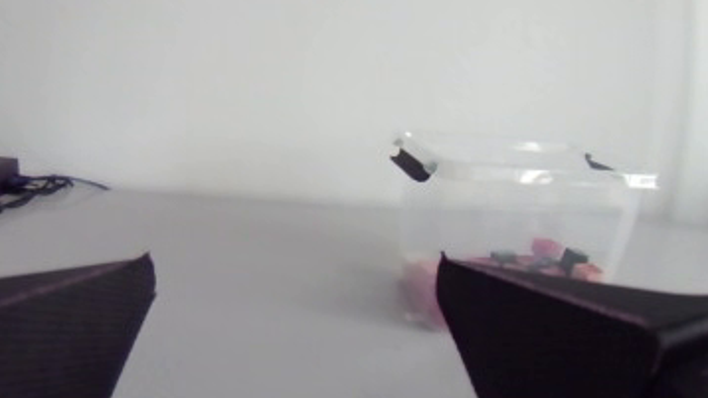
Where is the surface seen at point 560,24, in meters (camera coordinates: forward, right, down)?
(0.789, 0.428, -0.334)

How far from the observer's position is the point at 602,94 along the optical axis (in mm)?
845

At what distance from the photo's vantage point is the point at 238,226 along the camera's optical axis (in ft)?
2.173

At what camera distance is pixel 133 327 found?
92mm

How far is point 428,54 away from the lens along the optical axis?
0.773 m

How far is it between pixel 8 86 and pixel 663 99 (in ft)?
4.742

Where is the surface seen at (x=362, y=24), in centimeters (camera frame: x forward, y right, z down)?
(74.2, 2.1, -30.2)

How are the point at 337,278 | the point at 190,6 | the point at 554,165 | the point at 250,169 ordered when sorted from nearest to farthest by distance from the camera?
1. the point at 337,278
2. the point at 554,165
3. the point at 190,6
4. the point at 250,169

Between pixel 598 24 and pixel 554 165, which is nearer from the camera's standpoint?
pixel 554 165

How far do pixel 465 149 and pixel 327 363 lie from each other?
1.021 feet

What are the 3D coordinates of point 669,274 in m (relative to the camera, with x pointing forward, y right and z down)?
(0.589, 0.514, 0.134)

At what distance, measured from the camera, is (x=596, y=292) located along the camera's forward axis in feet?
0.228

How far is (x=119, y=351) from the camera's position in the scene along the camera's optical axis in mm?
85

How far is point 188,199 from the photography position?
762 millimetres

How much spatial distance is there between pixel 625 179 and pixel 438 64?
46.0 cm

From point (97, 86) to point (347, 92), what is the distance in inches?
18.13

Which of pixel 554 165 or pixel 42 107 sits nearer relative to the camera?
pixel 554 165

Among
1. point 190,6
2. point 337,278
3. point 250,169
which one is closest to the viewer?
point 337,278

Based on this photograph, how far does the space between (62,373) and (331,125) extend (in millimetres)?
743

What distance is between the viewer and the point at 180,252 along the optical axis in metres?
0.550

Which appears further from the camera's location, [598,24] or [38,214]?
[598,24]

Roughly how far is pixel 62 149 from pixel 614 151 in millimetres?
1161

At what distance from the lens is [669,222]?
855 millimetres
